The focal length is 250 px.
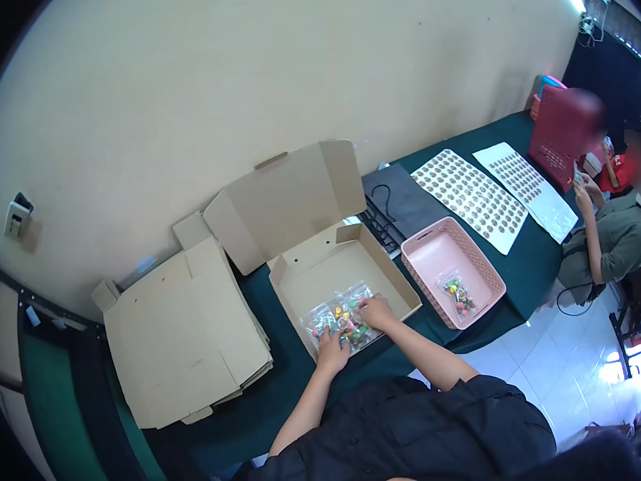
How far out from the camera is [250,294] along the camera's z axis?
74.6 cm

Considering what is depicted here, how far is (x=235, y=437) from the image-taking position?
485 mm

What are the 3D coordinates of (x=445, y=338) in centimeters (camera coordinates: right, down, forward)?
(37.1, 29.5, 62.6)

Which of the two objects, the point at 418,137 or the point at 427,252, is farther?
the point at 418,137

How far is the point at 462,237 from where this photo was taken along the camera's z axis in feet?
2.354

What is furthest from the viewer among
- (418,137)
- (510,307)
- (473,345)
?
(418,137)

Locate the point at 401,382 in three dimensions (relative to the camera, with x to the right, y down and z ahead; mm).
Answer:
(186, 340, 491)

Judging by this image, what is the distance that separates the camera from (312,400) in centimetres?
43.7

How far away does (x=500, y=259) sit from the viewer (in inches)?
26.40

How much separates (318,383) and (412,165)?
0.859 m

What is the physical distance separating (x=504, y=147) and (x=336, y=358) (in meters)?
1.341

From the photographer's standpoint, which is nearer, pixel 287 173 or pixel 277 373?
pixel 277 373

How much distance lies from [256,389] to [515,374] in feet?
5.137

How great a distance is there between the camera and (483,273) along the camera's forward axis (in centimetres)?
67.6

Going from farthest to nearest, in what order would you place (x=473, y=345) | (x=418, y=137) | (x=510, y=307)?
(x=418, y=137) → (x=473, y=345) → (x=510, y=307)

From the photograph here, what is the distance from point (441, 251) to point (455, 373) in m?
0.472

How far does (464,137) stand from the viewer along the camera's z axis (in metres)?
1.003

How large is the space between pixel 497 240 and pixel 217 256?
2.982 ft

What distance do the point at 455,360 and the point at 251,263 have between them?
632 millimetres

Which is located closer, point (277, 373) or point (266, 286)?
point (277, 373)

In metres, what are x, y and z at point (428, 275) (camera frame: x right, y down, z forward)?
(0.340, 0.110, 0.718)

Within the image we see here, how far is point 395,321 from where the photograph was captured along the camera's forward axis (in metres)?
0.516

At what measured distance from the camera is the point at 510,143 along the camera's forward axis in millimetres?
1006
